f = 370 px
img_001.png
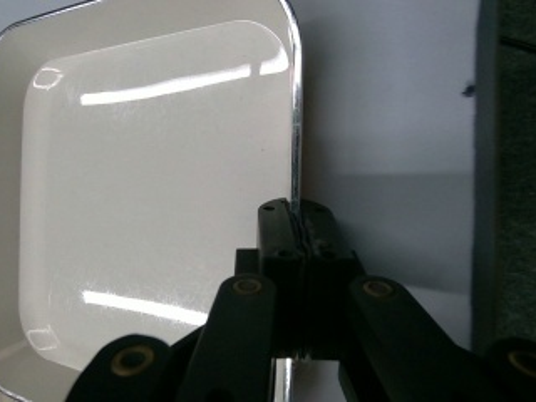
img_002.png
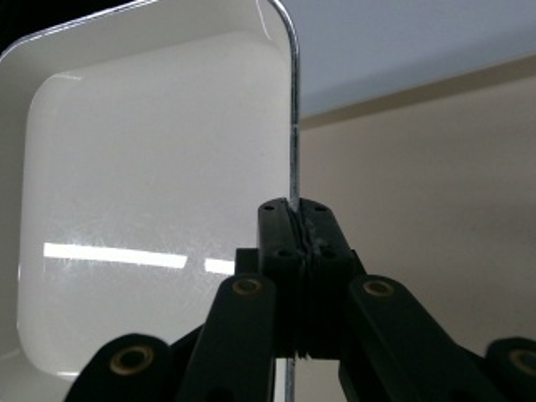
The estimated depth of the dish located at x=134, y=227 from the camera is 19.1 centimetres.
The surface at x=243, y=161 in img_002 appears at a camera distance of 17.1 centimetres.
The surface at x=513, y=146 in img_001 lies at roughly 66.6 centimetres from the camera.
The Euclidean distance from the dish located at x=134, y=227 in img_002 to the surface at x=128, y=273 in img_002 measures 2.5 centimetres.
